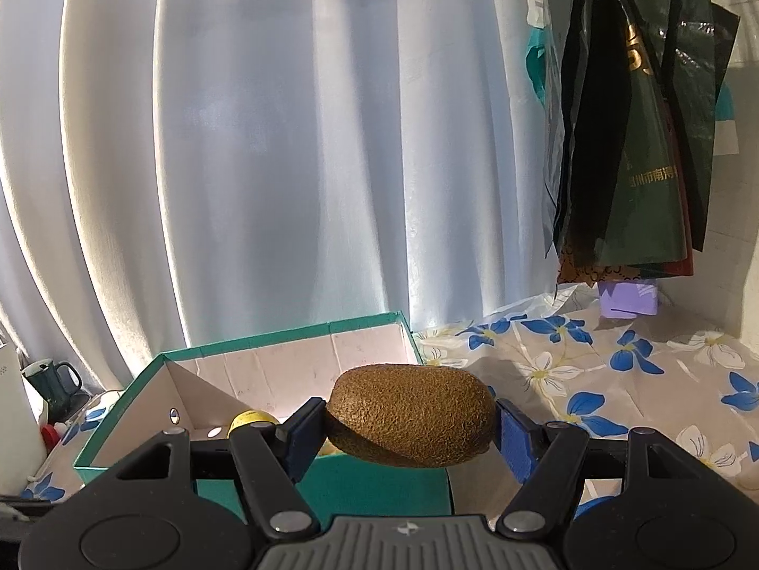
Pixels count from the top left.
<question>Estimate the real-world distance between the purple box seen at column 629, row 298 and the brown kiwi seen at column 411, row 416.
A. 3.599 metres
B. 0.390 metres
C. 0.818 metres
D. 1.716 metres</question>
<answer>B.</answer>
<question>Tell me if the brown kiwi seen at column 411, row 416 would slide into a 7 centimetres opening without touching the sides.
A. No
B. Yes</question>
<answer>B.</answer>
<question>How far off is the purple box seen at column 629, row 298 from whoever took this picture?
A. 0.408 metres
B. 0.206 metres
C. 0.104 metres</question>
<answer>A.</answer>
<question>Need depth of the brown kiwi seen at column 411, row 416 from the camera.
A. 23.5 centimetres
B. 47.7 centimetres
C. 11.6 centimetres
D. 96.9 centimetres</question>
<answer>C.</answer>
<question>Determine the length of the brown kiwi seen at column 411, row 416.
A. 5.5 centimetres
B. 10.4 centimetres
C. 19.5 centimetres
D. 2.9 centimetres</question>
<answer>A.</answer>
